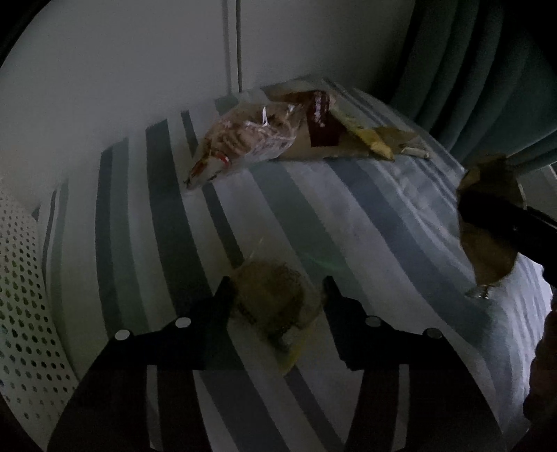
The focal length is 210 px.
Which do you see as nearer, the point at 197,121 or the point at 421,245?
the point at 421,245

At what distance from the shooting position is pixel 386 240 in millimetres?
155

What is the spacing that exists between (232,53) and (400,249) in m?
0.29

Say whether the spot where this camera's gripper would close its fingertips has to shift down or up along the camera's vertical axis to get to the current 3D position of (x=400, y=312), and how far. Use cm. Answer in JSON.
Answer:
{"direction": "down", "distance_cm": 2.6}

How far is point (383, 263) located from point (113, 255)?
0.697 feet

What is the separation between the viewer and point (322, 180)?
177 millimetres

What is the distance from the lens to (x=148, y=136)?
200 millimetres

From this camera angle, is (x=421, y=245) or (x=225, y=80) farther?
(x=225, y=80)

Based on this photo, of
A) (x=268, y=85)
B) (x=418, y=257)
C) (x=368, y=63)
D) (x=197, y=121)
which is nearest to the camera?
(x=418, y=257)

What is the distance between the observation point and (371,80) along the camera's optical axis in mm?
369

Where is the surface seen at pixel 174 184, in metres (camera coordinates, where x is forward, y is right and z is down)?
(0.170, -0.091, -0.040)

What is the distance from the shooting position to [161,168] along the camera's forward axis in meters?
0.18

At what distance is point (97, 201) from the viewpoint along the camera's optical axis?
160 mm

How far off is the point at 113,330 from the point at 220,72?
11.70 inches

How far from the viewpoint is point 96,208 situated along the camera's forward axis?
0.16 metres

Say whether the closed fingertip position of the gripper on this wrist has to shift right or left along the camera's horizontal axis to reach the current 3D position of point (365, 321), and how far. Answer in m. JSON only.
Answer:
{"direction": "right", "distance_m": 0.035}

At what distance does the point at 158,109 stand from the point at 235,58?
11.7 cm

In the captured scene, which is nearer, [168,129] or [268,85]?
[168,129]

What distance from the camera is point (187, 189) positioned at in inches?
6.55

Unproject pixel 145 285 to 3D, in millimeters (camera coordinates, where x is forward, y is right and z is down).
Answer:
(125, -92, 39)

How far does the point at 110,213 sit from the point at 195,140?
0.11 metres

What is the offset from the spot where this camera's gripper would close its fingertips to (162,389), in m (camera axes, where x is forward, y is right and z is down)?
(-0.090, -0.032, 0.009)

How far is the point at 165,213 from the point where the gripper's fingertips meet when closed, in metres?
0.10

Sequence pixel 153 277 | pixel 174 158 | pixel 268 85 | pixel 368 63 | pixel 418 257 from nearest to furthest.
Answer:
pixel 153 277 < pixel 418 257 < pixel 174 158 < pixel 268 85 < pixel 368 63

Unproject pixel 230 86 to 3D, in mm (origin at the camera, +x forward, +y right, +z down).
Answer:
(237, -63, -194)

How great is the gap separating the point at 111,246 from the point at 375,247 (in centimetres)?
21.4

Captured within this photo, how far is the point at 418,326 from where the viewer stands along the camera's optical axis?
122 millimetres
